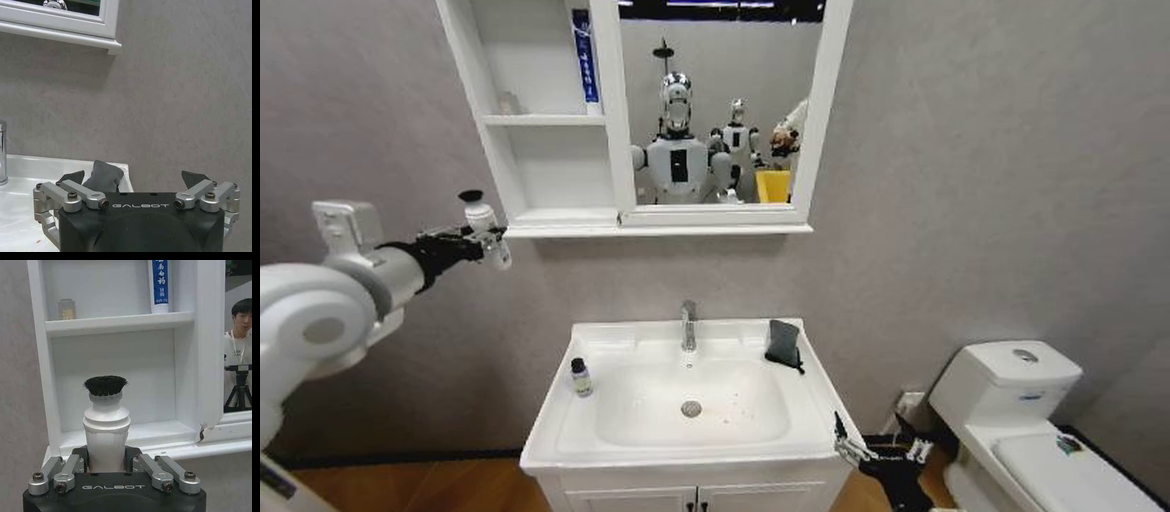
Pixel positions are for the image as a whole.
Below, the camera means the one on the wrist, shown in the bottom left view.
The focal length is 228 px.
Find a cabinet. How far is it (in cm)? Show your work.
Position in the image: (116, 323)
Edge pixels: (38, 358), (222, 358)
Apparent size = 222 − 38 = 184 px
Real size ≈ 31.0 cm
Depth = focal length × real size ÷ apparent size = 228 × 31.0 ÷ 184 = 38.4 cm
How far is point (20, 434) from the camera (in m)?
0.486
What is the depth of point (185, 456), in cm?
39.7
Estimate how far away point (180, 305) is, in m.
0.421
